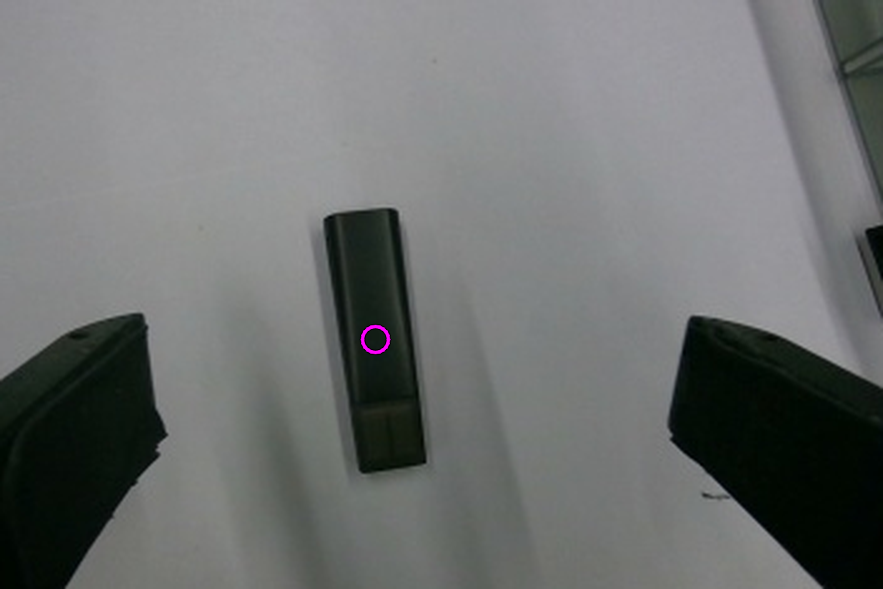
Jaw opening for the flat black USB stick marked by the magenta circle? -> The flat black USB stick marked by the magenta circle: about 1.7 cm.
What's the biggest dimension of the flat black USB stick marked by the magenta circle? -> Somewhere around 6.2 cm.
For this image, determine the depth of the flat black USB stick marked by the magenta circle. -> The camera is 13.0 cm from the flat black USB stick marked by the magenta circle.
